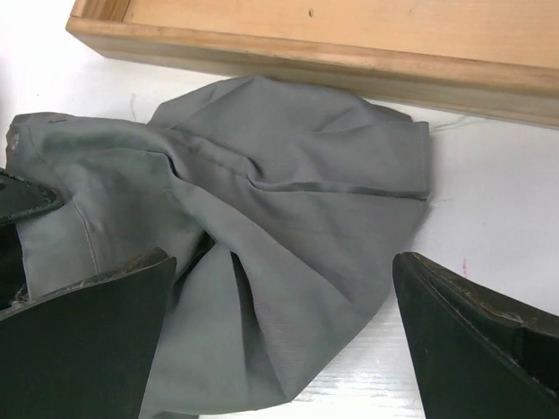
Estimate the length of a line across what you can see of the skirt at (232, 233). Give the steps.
Physical size ≈ 26.8 cm
Edge pixels: (207, 85), (262, 408)
Size in pixels = √((262 − 207)² + (408 − 85)²) = 328 px
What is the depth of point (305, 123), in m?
0.307
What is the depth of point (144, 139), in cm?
29.6
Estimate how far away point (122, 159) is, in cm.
30.3
